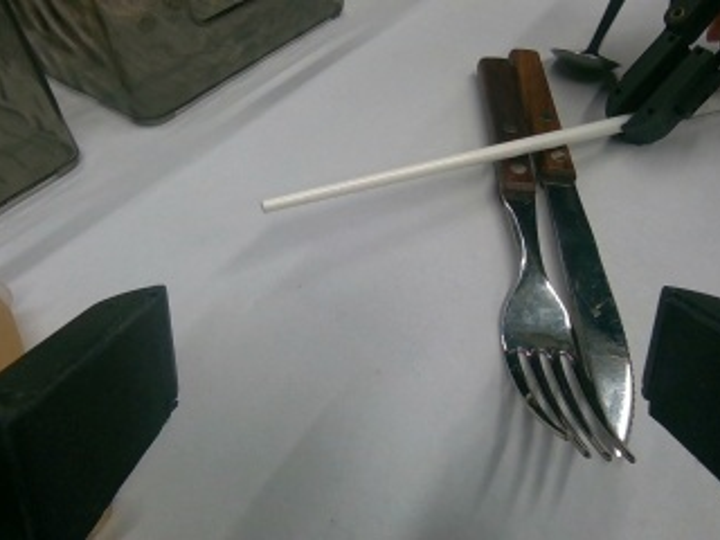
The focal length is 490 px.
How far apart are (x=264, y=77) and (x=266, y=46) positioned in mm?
18

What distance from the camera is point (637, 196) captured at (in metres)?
0.200

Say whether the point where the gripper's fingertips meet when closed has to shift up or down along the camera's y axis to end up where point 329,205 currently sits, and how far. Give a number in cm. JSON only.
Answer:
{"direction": "up", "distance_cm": 3.2}

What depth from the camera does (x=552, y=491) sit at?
0.414 ft

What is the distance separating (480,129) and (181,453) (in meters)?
0.179

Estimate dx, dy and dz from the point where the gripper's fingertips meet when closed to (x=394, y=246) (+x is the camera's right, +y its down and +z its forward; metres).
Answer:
(0.002, -0.016, 0.063)

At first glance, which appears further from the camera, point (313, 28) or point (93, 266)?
point (313, 28)

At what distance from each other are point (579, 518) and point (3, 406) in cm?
12.7

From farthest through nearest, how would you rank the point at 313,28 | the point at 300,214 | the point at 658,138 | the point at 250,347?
1. the point at 313,28
2. the point at 658,138
3. the point at 300,214
4. the point at 250,347

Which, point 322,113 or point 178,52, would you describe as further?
point 322,113

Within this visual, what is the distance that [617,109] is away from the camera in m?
0.214

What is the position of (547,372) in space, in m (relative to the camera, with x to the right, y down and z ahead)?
(0.055, 0.030, 0.143)

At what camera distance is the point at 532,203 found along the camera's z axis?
184 millimetres

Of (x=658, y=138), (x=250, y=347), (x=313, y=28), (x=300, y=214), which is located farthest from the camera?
(x=313, y=28)

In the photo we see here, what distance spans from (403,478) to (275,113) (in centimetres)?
16.6

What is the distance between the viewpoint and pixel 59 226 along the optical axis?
0.176 m

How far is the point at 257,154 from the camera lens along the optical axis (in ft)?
0.673

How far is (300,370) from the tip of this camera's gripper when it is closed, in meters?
0.048

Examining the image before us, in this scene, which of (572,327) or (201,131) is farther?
(201,131)

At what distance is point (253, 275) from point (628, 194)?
0.155m

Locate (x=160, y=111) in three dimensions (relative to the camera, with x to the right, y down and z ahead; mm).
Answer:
(-86, -69, 211)

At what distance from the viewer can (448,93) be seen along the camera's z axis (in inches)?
9.49

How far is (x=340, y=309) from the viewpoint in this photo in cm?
15.9

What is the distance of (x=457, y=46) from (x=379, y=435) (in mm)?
225

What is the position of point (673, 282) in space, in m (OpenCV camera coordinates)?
(0.112, 0.004, 0.172)

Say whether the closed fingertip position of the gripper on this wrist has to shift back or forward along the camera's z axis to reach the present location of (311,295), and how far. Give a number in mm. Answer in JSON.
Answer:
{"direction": "forward", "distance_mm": 49}

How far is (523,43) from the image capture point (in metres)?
0.277
